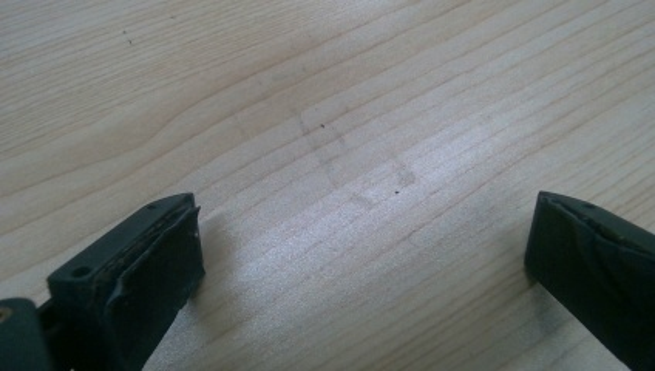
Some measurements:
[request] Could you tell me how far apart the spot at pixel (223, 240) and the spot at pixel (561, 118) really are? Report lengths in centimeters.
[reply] 11.9 cm
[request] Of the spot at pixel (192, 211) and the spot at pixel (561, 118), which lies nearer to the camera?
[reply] the spot at pixel (192, 211)
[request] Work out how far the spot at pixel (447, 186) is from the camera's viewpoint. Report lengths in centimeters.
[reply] 10.6 cm
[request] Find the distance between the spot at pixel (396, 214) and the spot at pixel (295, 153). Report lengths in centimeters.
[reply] 3.8 cm
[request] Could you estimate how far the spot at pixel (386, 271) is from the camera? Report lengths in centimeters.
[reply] 9.7 cm
